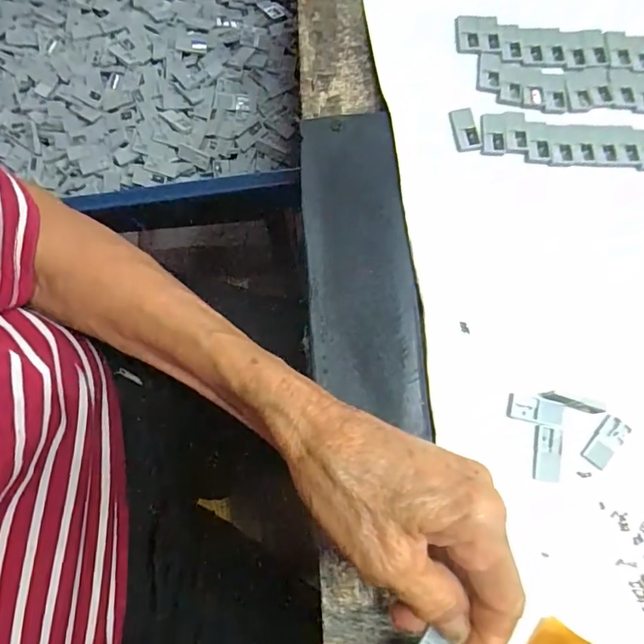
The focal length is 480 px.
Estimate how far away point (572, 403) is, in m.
0.248
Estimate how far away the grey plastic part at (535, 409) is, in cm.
25.2
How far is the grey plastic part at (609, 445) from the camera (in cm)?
24.8
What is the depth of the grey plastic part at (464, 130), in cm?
29.3
